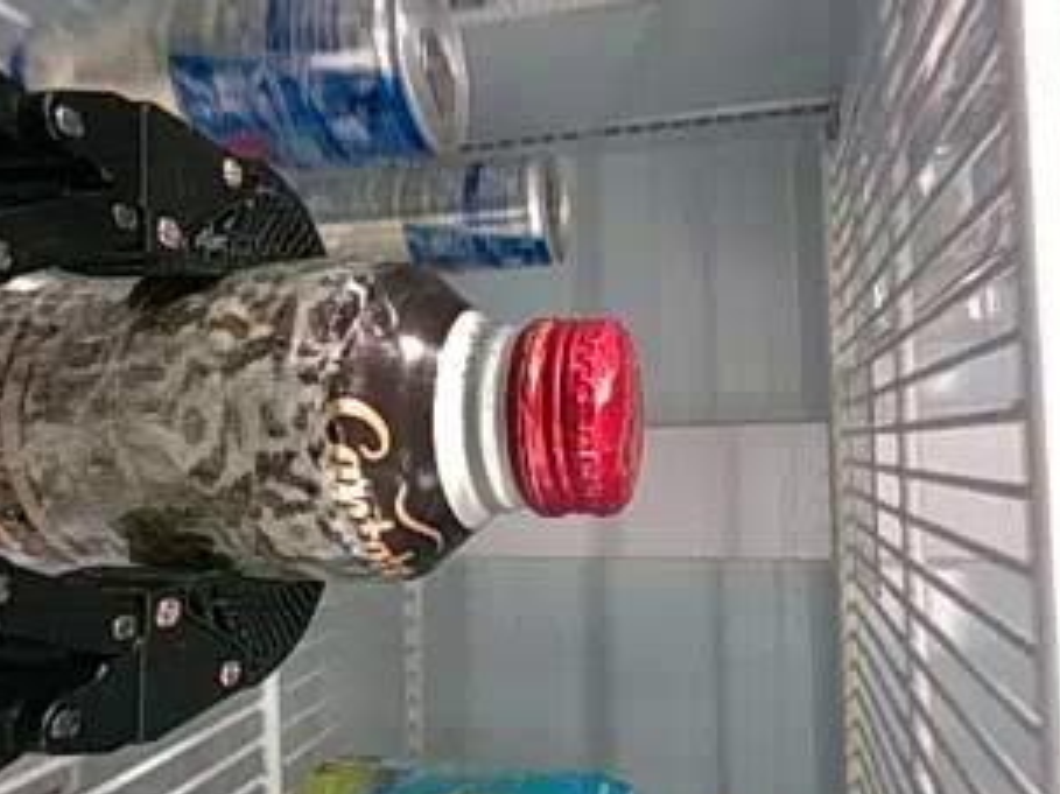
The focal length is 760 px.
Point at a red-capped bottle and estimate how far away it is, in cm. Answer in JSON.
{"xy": [281, 424], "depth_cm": 12.3}
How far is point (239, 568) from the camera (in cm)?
14.3
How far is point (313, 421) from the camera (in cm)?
12.1
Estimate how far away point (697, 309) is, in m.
0.495
